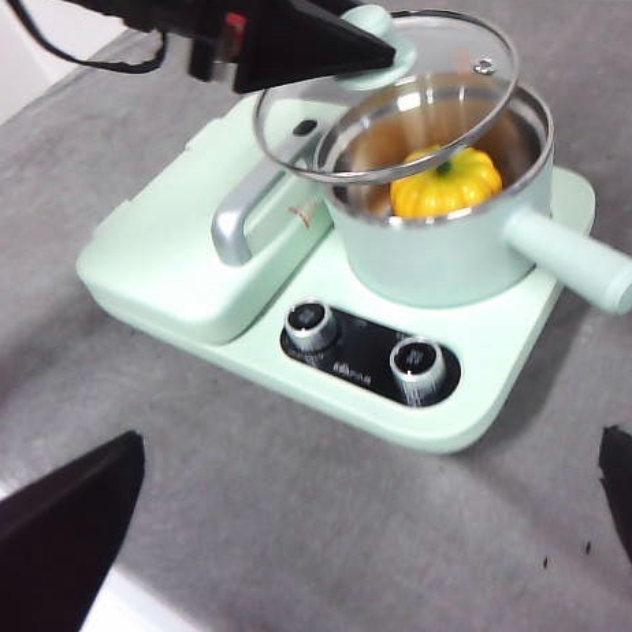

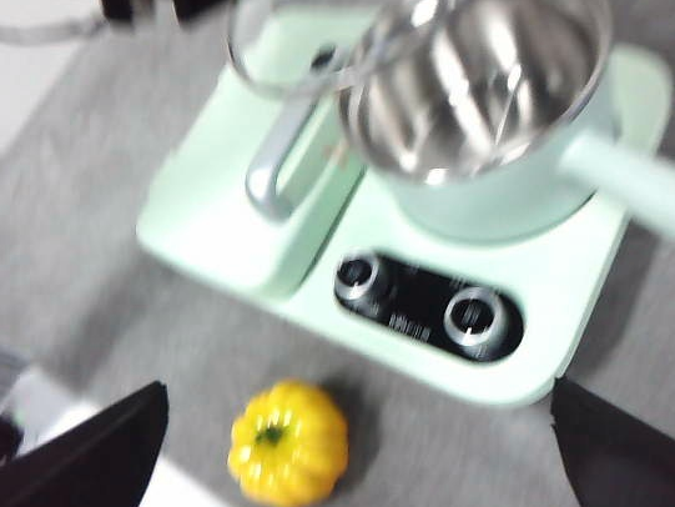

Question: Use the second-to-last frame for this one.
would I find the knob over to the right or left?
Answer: Right

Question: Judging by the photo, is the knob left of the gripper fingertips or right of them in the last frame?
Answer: Right

